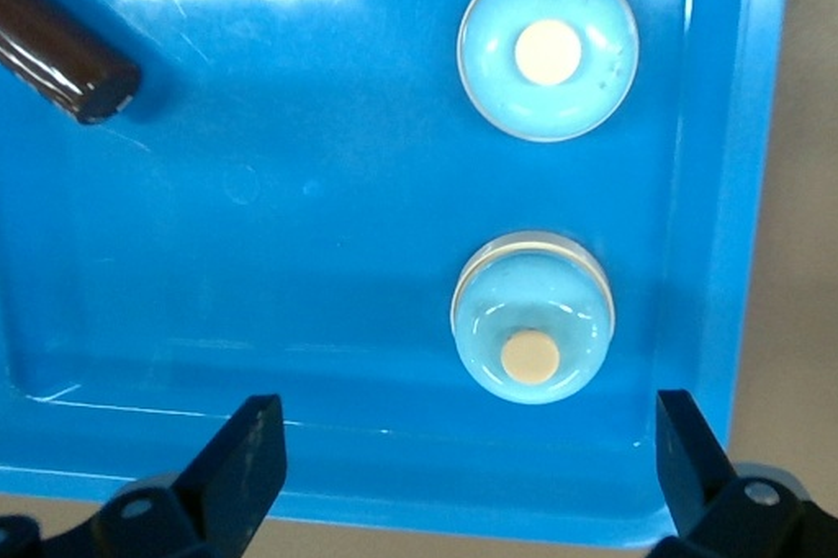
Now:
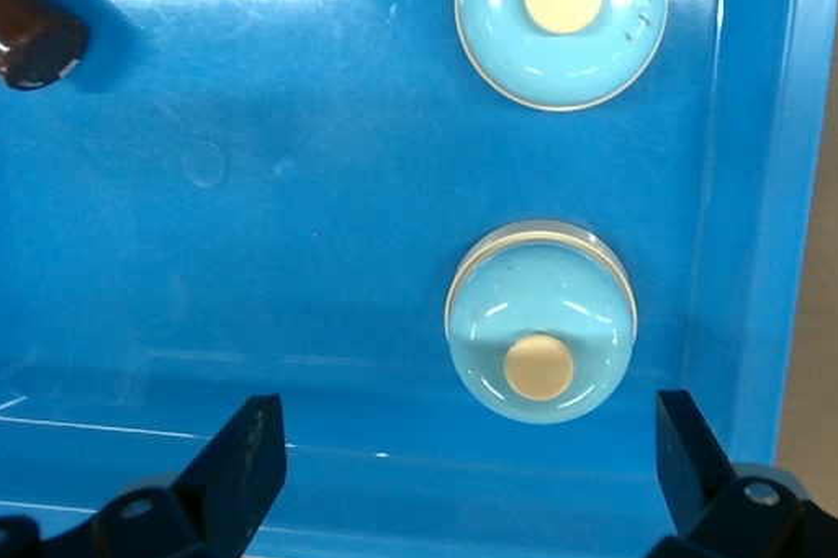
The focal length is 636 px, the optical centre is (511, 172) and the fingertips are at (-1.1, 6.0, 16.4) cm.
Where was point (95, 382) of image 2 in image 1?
[138, 371]
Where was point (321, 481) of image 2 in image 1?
[329, 454]
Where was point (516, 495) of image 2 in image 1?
[509, 463]
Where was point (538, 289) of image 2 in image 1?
[530, 292]
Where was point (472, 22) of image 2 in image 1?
[472, 69]
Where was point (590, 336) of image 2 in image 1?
[573, 330]
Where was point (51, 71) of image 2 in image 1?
[111, 107]
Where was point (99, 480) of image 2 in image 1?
[135, 453]
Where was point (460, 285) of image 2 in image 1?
[464, 287]
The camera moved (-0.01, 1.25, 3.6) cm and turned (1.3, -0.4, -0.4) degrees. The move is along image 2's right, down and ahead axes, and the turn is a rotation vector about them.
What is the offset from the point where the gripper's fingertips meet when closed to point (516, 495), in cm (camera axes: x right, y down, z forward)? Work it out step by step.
In image 1: (509, 463)
Lens distortion: small
Corrected for the turn = (509, 463) rotated by (-1.3, 0.4, 0.4) degrees = (511, 481)
Disparity in y = 481 − 495 = -14 px
Pixels from centre = 481 − 172 = 309 px
Depth = (focal length × move down − pixels from centre × move ahead) ÷ disparity = (636 × 1.25 − 309 × 3.6) ÷ (-14) = (795 − 1112.4) ÷ (-14) = -317.4 ÷ (-14) = 22.7 cm
Right of the camera = (x − centre x) × depth ÷ focal length = (516 − 511) × 22.7 ÷ 636 = 0.2 cm
Down from the camera = (y − centre y) × depth ÷ focal length = (495 − 172) × 22.7 ÷ 636 = 11.5 cm
Offset = (right, down, depth) − fingertips = (0.2, 11.5, 22.7) − (-1.1, 6.0, 16.4) = (1.3, 5.5, 6.3) cm
Between the fingers? no
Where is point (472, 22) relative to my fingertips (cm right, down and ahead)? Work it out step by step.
In image 1: (472, 69)
Lens distortion: small
Corrected for the turn = (472, 69) rotated by (-1.3, 0.4, 0.4) degrees = (477, 84)
Disparity in y = 84 − 22 = 62 px
Pixels from centre = 84 − 172 = -88 px
Depth = (focal length × move down − pixels from centre × move ahead) ÷ disparity = (636 × 1.25 − (-88) × 3.6) ÷ 62 = (795 − (-316.8)) ÷ 62 = 1111.8 ÷ 62 = 17.9 cm
Right of the camera = (x − centre x) × depth ÷ focal length = (472 − 511) × 17.9 ÷ 636 = -1.1 cm
Down from the camera = (y − centre y) × depth ÷ focal length = (22 − 172) × 17.9 ÷ 636 = -4.2 cm
Offset = (right, down, depth) − fingertips = (-1.1, -4.2, 17.9) − (-1.1, 6.0, 16.4) = (0.0, -10.2, 1.5) cm
Between the fingers? no
